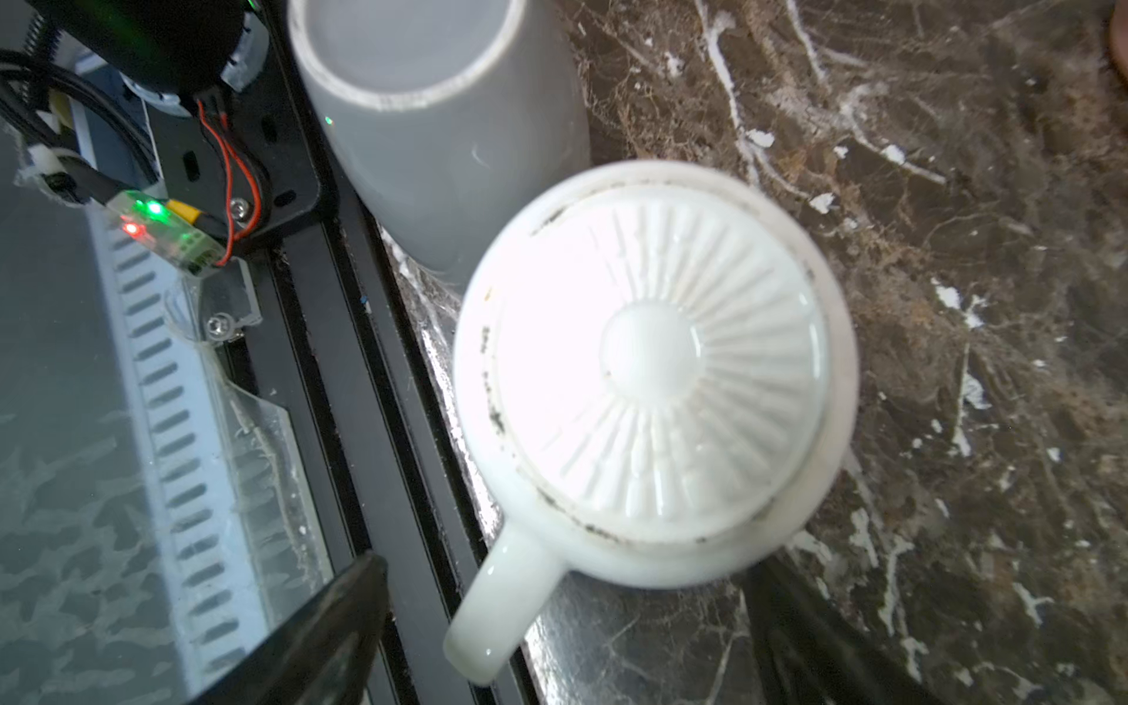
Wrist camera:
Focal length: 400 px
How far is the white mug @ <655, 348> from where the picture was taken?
3.3 in
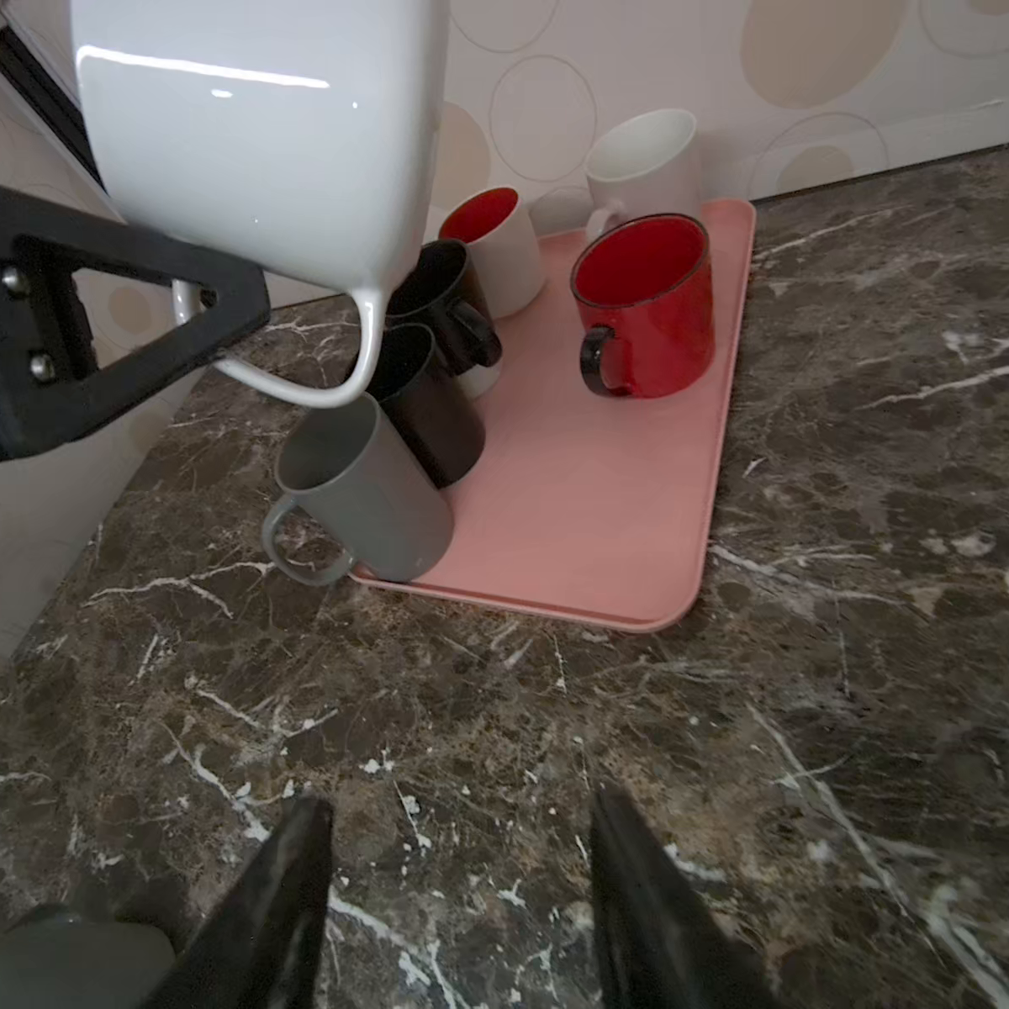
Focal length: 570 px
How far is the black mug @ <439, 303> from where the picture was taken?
16.6 in
